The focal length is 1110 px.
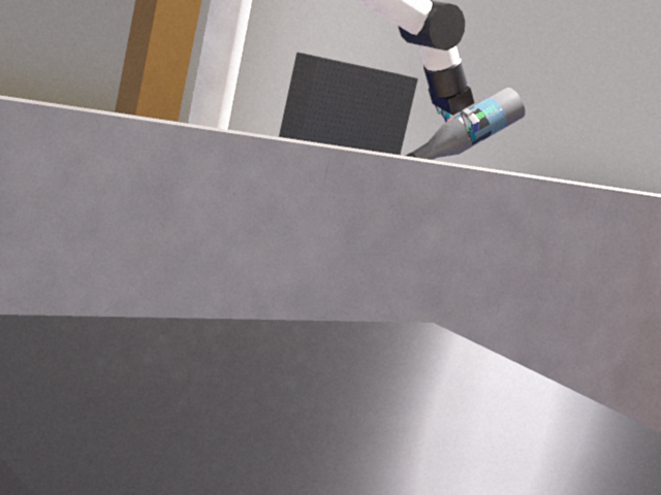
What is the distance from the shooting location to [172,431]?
0.811 ft

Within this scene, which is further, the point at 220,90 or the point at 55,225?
the point at 220,90

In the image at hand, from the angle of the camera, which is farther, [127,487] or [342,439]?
[342,439]

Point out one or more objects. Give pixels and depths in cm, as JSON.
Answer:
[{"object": "bottle", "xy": [489, 124], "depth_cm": 191.3}]

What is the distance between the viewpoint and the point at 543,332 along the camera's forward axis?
1226mm

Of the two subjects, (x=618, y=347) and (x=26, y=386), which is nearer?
(x=26, y=386)

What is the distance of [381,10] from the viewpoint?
173.8 cm

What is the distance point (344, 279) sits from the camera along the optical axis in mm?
1024

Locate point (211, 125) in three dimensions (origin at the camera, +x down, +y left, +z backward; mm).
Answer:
(-178, 173, -1611)

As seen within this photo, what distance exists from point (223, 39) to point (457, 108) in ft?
1.517

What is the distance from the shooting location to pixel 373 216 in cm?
102.4

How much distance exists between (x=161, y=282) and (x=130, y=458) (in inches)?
26.87

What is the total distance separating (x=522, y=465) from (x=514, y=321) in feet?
3.039

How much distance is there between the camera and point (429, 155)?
189.9cm

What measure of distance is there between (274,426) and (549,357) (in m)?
1.017

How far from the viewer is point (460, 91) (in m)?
1.853

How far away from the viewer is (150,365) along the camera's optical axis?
11.37 inches

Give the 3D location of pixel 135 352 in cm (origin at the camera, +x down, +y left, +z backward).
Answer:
(2.8, 5.2, -29.7)
